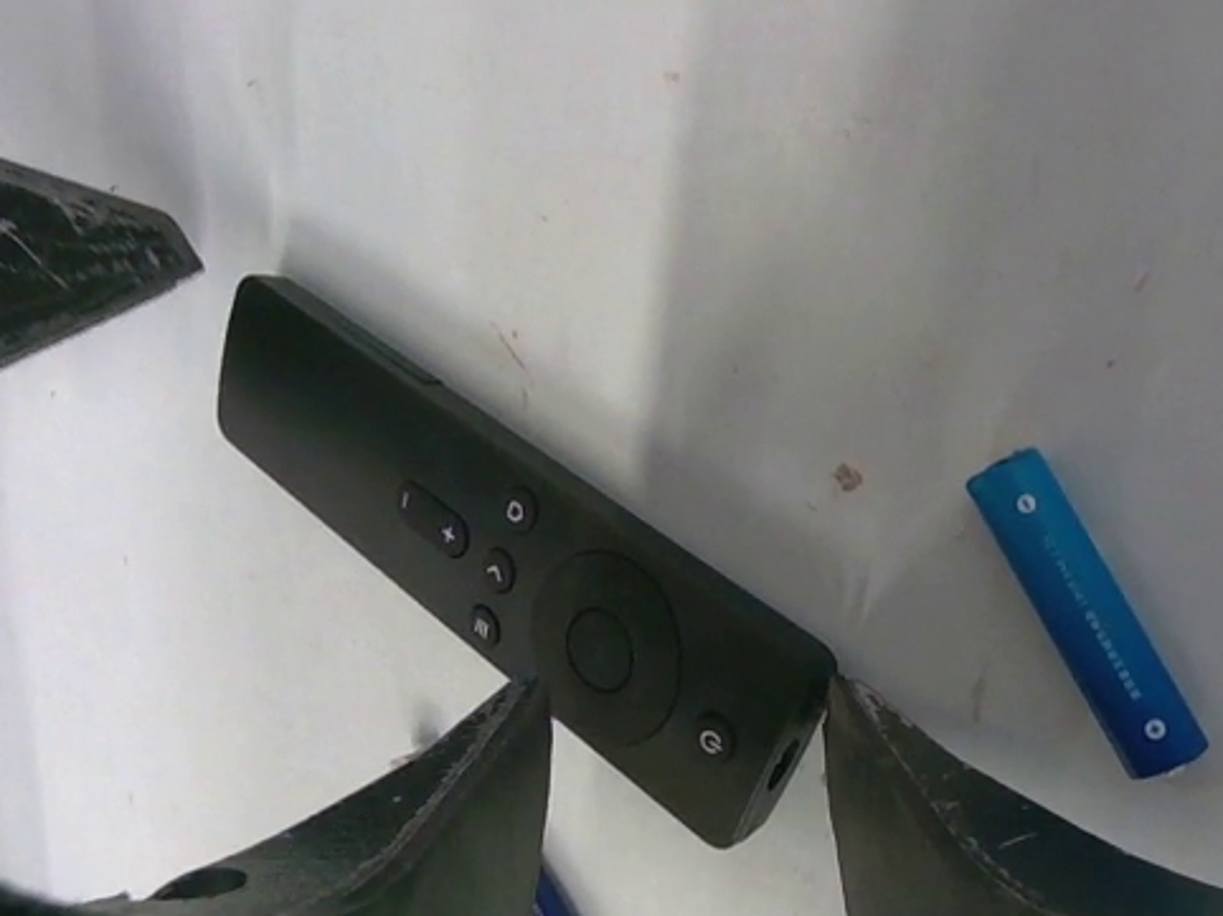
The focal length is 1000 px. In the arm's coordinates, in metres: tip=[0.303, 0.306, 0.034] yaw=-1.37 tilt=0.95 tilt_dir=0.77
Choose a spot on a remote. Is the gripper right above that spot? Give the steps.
Remote: at (686, 681)
Spot straight below the gripper: (701, 694)
Error right in the picture ≈ -0.003 m
Error up in the picture ≈ 0.002 m
Picture right, in the arm's axes = (cos(yaw), sin(yaw)) = (cos(-1.37), sin(-1.37)) = (0.199, -0.980)
Picture up, in the arm's axes = (-sin(yaw), cos(yaw)) = (0.980, 0.199)
Move = error right × picture right + error up × picture up = -0.003 × (0.199, -0.980) + 0.002 × (0.980, 0.199) = (0.001, 0.003) m
Goal = tip + move = (0.303, 0.306) + (0.001, 0.003) = (0.304, 0.309) m
Length of the move = √(0.001² + 0.003²) = 0.003 m
Lined up (within 0.02 m)? 0.003 < 0.02, so yes
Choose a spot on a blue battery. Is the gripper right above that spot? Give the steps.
Blue battery: at (1135, 701)
Spot straight below the gripper: (701, 694)
Error right in the picture ≈ 0.062 m
Error up in the picture ≈ 0.007 m
Picture right, in the arm's axes = (cos(yaw), sin(yaw)) = (cos(-1.37), sin(-1.37)) = (0.199, -0.980)
Picture up, in the arm's axes = (-sin(yaw), cos(yaw)) = (0.980, 0.199)
Move = error right × picture right + error up × picture up = 0.062 × (0.199, -0.980) + 0.007 × (0.980, 0.199) = (0.019, -0.059) m
Goal = tip + move = (0.303, 0.306) + (0.019, -0.059) = (0.322, 0.247) m
Length of the move = √(0.019² + (-0.059)²) = 0.062 m
Lined up (within 0.02 m)? 0.062 ≥ 0.02, so no
